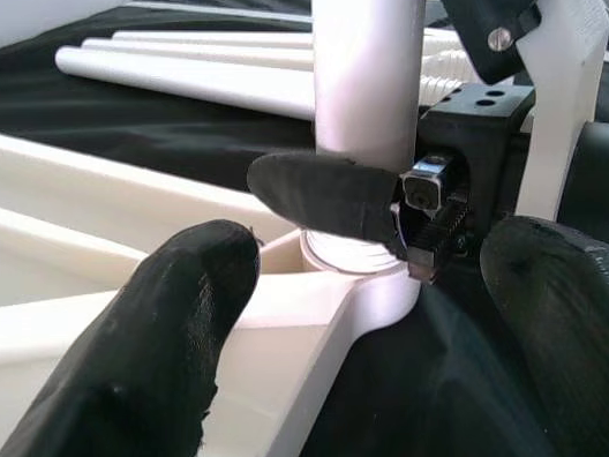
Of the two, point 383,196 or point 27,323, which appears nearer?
point 383,196

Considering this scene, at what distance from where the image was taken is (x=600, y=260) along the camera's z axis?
6.7 cm

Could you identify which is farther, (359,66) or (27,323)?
(27,323)

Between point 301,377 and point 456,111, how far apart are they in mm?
97

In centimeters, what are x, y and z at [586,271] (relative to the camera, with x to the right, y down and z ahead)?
(4.2, 0.6, 6.6)

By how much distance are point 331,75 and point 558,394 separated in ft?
0.33

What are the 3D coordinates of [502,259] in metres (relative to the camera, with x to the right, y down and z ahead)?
(0.040, 0.006, 0.092)

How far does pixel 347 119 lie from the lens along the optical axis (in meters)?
0.14

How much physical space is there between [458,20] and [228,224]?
0.07 meters

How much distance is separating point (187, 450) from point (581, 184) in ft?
0.37

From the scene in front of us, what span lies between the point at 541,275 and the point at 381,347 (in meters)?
0.12

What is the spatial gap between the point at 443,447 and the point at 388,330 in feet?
0.17

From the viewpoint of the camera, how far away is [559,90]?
0.358 ft

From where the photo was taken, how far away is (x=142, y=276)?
7.1 centimetres

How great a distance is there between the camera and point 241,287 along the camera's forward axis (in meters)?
0.09

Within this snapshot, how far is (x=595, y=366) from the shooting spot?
2.45 inches

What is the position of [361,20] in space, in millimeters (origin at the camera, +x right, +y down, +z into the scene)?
(15, -55, 121)

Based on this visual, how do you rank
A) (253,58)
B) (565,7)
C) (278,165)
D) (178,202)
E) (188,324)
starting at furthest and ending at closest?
1. (253,58)
2. (178,202)
3. (278,165)
4. (565,7)
5. (188,324)

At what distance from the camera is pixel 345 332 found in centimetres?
17.8

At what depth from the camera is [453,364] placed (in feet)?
0.60

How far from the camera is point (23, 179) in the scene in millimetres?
266

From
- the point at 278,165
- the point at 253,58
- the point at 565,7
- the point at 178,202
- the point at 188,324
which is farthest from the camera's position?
the point at 253,58
